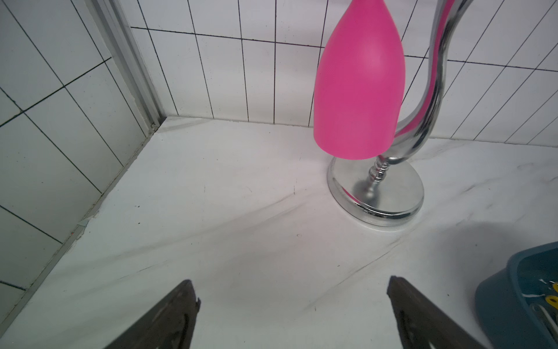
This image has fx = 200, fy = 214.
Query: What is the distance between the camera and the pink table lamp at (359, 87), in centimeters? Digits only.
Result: 14.9
